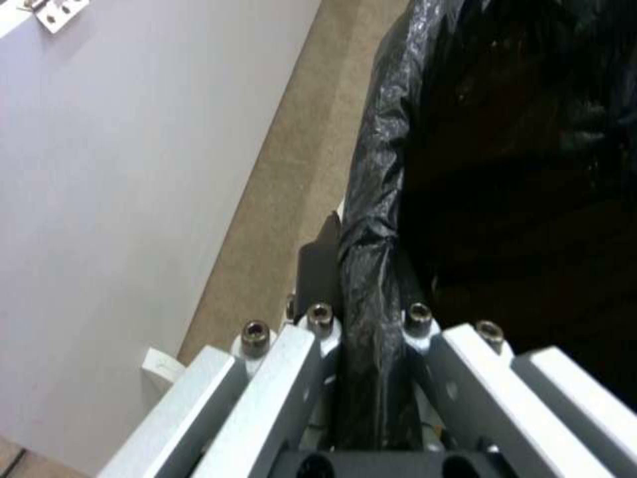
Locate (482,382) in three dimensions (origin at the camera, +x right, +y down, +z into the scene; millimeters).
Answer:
(34, 22, 68)

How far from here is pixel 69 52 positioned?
0.276 meters

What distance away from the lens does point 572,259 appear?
20.0 centimetres

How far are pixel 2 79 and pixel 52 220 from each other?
0.297 ft

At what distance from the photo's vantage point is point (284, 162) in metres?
0.772

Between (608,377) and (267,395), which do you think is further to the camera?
(608,377)

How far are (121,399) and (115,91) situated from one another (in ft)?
0.920

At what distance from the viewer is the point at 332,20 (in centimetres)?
110.4

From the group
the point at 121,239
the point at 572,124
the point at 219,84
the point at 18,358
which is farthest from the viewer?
the point at 219,84

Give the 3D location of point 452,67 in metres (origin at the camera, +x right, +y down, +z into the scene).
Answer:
(0.065, -0.063, 0.158)

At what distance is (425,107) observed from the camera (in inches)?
5.96

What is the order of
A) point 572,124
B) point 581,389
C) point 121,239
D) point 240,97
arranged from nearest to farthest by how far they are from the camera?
point 581,389 → point 572,124 → point 121,239 → point 240,97

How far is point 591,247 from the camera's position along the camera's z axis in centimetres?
19.6

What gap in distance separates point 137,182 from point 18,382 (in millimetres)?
182

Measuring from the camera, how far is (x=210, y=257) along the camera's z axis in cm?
59.5

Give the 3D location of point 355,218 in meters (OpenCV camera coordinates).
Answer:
(0.012, -0.005, 0.108)

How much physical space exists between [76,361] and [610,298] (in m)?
0.452

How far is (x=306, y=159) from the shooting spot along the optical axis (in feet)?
2.553

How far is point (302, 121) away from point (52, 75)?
620 mm

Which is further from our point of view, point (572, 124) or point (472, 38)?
point (572, 124)

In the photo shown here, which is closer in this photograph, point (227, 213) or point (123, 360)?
point (123, 360)

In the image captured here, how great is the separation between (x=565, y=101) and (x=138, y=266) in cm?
43.5

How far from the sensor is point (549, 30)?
0.532 ft
